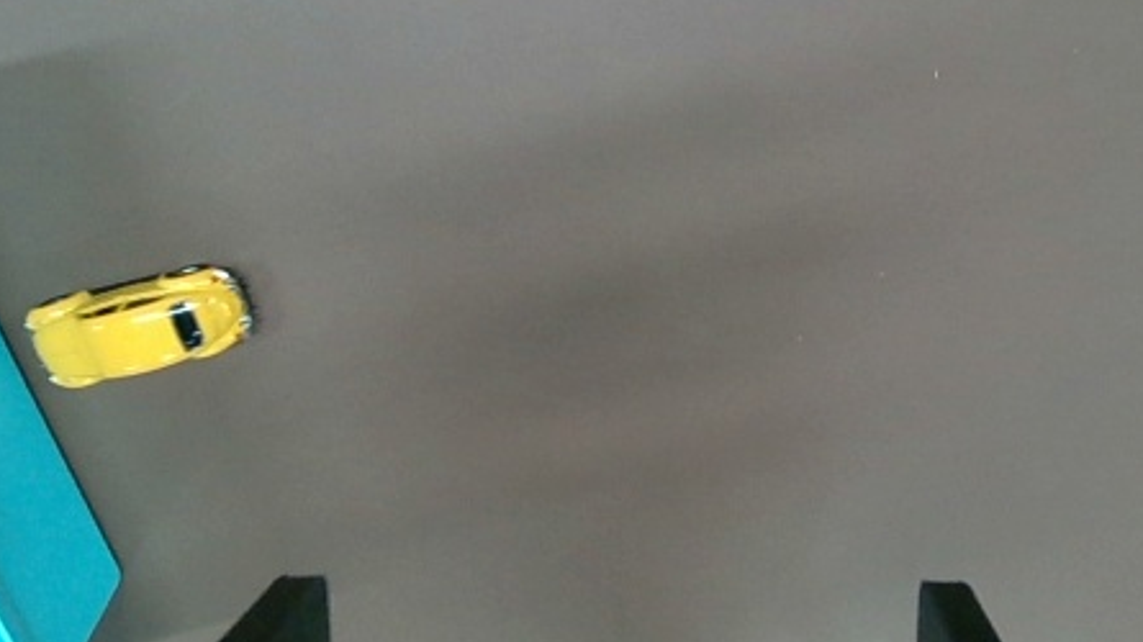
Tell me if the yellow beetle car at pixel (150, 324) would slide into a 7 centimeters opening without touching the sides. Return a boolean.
True
